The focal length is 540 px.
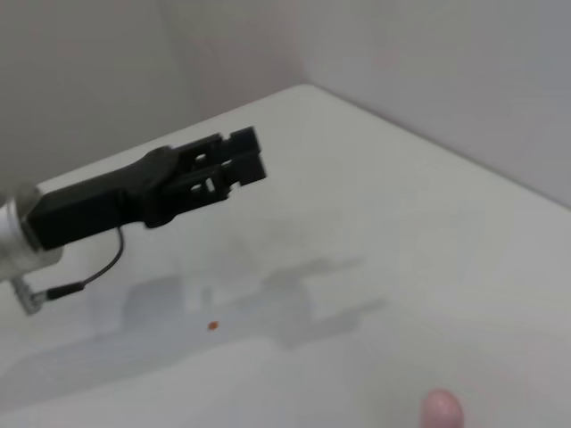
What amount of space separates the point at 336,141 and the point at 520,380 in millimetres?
374

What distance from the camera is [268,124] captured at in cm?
73.7

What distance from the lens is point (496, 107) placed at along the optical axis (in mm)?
475

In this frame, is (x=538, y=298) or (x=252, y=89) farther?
(x=252, y=89)

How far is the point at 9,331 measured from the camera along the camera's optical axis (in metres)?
0.491

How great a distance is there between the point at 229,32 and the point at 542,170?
26.63 inches

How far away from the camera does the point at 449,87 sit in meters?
0.522

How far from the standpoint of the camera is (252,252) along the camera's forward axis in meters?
0.506

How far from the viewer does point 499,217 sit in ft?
1.549

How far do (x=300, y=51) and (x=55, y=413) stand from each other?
0.574 meters

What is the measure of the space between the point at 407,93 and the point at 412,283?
0.259 m

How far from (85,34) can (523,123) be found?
0.929m

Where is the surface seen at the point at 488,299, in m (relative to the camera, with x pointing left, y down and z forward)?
(-0.144, 0.062, 0.399)

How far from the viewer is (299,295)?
1.457 ft

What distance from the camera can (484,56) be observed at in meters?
0.458

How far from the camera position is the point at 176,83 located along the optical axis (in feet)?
4.035

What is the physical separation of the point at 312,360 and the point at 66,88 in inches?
37.52

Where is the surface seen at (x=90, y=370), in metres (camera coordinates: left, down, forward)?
(0.158, 0.122, 0.428)

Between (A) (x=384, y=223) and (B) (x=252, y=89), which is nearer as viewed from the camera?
(A) (x=384, y=223)

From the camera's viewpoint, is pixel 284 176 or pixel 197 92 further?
pixel 197 92

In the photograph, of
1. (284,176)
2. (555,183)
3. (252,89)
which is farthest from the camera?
(252,89)

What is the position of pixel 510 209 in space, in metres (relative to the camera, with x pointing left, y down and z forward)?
(-0.192, -0.005, 0.476)

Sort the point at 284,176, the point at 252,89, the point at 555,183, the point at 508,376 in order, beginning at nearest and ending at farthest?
the point at 508,376 → the point at 555,183 → the point at 284,176 → the point at 252,89
